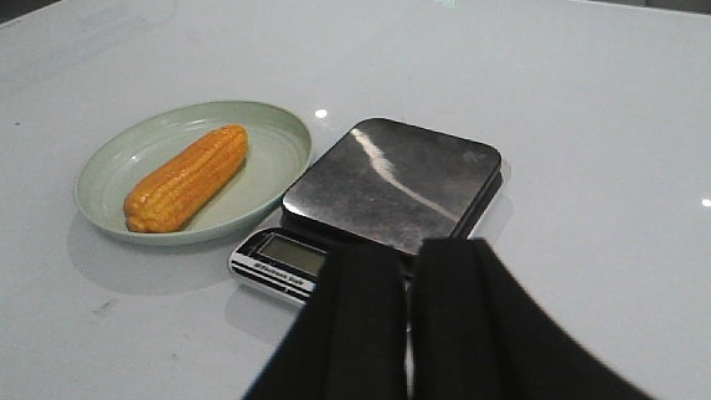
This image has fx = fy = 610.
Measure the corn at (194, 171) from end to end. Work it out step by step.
Real size: about 13.0 cm
Opposite edges: (134, 232), (240, 125)
Size in the image = sqrt((240 - 134)^2 + (232 - 125)^2) = 151 px
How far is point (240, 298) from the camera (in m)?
0.431
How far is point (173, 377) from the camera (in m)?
0.381
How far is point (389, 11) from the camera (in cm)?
87.7
